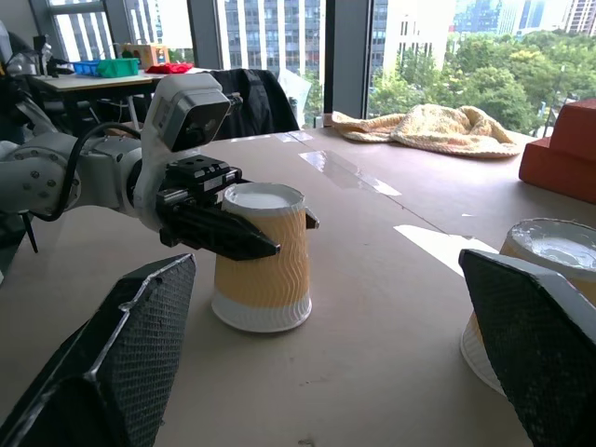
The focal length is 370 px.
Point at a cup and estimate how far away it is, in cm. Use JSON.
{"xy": [262, 295], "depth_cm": 24.4}
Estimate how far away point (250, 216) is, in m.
0.23
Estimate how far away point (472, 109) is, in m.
0.65
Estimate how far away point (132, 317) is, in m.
0.07
